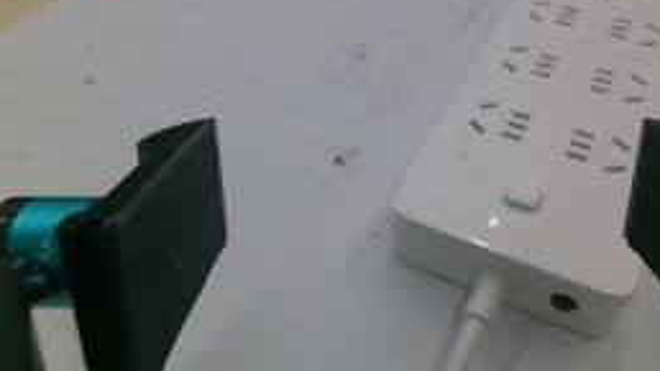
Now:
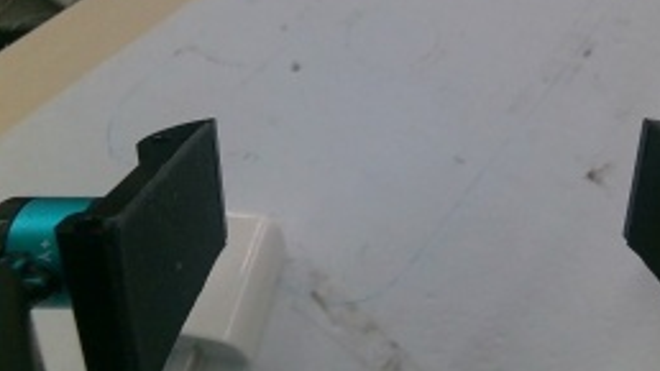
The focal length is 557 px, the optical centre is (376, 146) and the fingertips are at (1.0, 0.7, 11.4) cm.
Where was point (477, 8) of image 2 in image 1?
[272, 25]
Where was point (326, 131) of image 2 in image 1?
[102, 134]
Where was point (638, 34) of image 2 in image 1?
[411, 40]
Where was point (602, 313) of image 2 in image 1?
[317, 279]
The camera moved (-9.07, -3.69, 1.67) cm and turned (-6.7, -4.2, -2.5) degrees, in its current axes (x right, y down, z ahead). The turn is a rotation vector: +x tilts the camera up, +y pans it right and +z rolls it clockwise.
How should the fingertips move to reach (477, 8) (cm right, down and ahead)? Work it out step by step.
In image 1: (272, 25)
Lens distortion: small
With the camera's turn undone = (272, 25) rotated by (6.7, 4.2, 2.5) degrees = (318, -47)
Parallax in x = 318 − 477 = -159 px
Pixels from centre = 318 − 376 = -58 px
Depth = (focal length × move right − pixels from centre × move ahead) / parallax = (557 × (-9.07) − (-58) × 1.67) / (-159) = (-5051.99 − (-96.86)) / (-159) = -4955.13 / (-159) = 31.2 cm
Right of the camera = (x − centre x) × depth / focal length = (477 − 376) × 31.2 / 557 = 5.7 cm
Down from the camera = (y − centre y) × depth / focal length = (8 − 146) × 31.2 / 557 = -7.7 cm
Offset = (right, down, depth) − fingertips = (5.7, -7.7, 31.2) − (1.0, 0.7, 11.4) = (4.7, -8.4, 19.8) cm
Between the fingers? no
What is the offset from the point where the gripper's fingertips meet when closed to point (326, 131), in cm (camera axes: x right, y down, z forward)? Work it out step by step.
In image 1: (102, 134)
Lens distortion: small
With the camera's turn undone = (102, 134) rotated by (6.7, 4.2, 2.5) degrees = (151, 59)
Parallax in x = 151 − 326 = -175 px
Pixels from centre = 151 − 376 = -225 px
Depth = (focal length × move right − pixels from centre × move ahead) / parallax = (557 × (-9.07) − (-225) × 1.67) / (-175) = (-5051.99 − (-375.75)) / (-175) = -4676.24 / (-175) = 26.7 cm
Right of the camera = (x − centre x) × depth / focal length = (326 − 376) × 26.7 / 557 = -2.4 cm
Down from the camera = (y − centre y) × depth / focal length = (131 − 146) × 26.7 / 557 = -0.7 cm
Offset = (right, down, depth) − fingertips = (-2.4, -0.7, 26.7) − (1.0, 0.7, 11.4) = (-3.4, -1.4, 15.3) cm
Between the fingers? no
